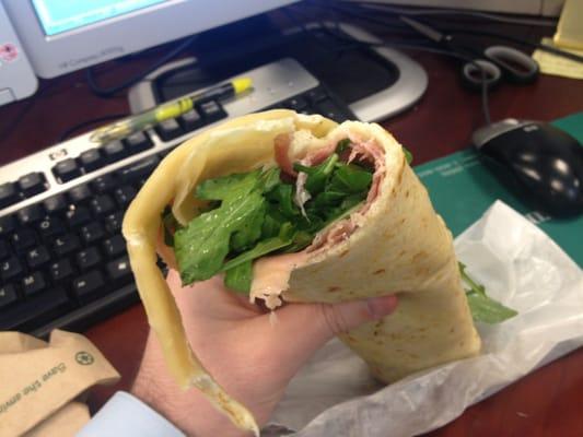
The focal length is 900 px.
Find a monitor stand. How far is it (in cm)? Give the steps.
Position in the image: (312, 51)
Edge pixels: (135, 86), (426, 73)
Size in the image = √((426 - 135)² + (86 - 73)²) = 291 px
Actual size ≈ 23.6 cm
Distance = focal length × actual size / size in the image = 900 × 23.6 / 291 = 73.0 cm
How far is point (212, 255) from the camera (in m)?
0.454
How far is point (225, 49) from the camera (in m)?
0.742
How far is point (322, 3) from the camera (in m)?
0.826
